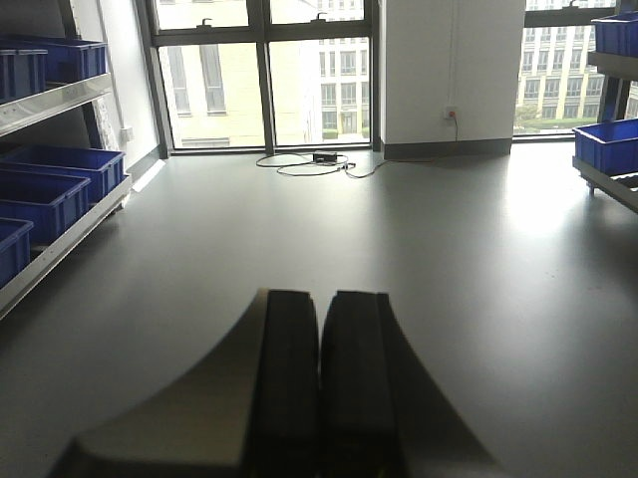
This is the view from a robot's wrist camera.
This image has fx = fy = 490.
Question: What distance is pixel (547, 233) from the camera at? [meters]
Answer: 2.254 meters

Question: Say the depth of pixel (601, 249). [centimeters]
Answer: 209.5 centimeters

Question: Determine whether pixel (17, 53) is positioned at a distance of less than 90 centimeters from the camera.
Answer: no

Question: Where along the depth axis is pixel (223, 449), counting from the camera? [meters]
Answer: 0.066 meters

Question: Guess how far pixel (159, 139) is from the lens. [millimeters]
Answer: 3834 millimeters

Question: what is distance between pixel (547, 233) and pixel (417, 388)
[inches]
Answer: 95.0 inches

